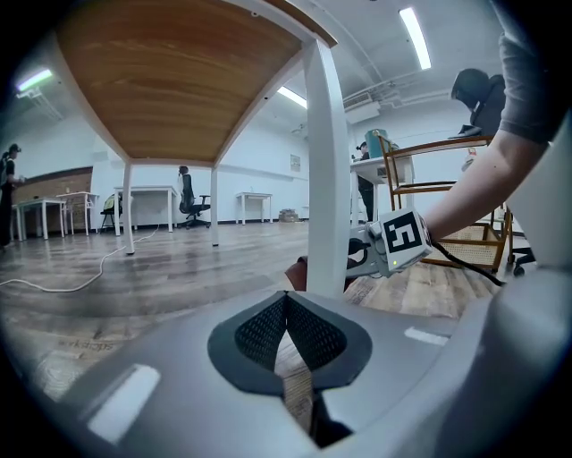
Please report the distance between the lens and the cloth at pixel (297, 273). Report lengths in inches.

10.8 inches

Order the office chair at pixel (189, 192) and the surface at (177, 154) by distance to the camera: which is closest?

The surface at (177, 154)

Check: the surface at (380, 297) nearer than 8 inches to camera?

No

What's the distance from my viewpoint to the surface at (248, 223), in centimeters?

343.1 centimeters

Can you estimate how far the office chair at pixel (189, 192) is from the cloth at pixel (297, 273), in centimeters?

265.4 centimeters

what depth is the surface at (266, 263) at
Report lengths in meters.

0.712 meters

